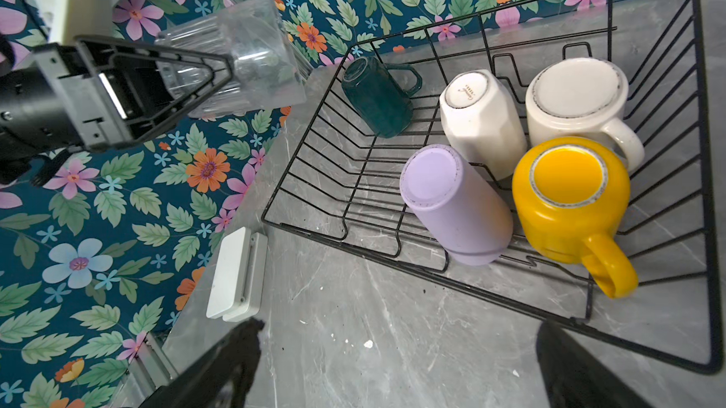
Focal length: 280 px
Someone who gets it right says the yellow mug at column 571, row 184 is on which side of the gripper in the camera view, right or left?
right

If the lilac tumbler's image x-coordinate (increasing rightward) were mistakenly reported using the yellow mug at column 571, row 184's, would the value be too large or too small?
too large

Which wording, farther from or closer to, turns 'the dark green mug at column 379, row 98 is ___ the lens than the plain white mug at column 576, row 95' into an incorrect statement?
closer to

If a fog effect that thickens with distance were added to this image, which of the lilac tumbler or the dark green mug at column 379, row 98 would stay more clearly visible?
the lilac tumbler

